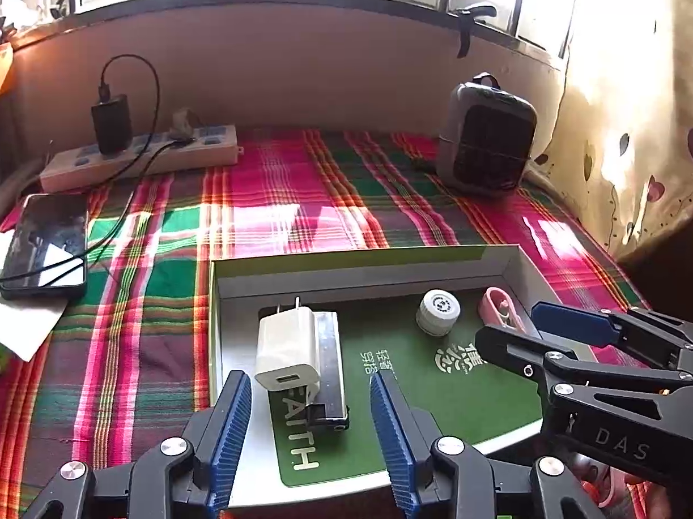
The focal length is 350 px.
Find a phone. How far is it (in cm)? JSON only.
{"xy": [49, 235], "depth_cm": 24.4}
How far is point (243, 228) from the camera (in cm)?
29.3
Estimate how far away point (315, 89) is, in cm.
45.2
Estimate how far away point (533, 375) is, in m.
0.122
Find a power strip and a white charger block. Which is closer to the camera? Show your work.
Power strip: at (83, 166), depth: about 33.2 cm
White charger block: at (288, 343), depth: about 18.3 cm
Depths: 18.3 < 33.2
Answer: white charger block
